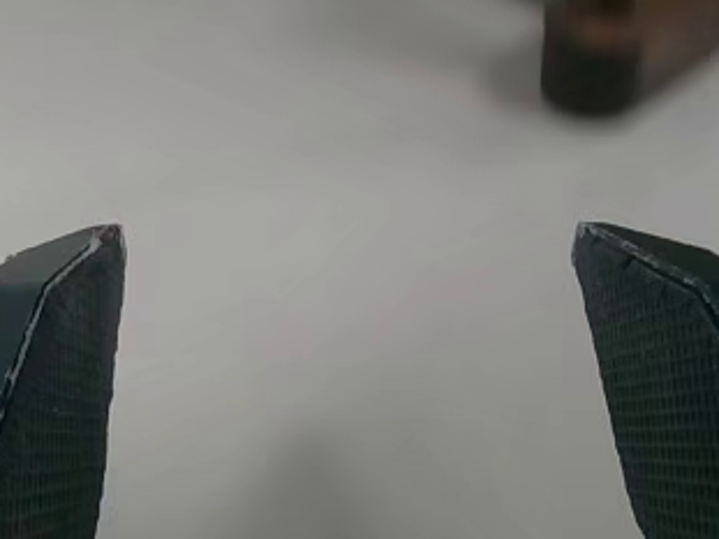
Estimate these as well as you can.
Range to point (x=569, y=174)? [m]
0.187
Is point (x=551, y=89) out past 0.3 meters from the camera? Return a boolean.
False
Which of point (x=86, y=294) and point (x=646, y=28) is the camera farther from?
point (x=646, y=28)
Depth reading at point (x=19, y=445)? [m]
0.067
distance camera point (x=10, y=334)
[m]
0.071
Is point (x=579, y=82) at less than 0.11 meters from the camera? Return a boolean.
False
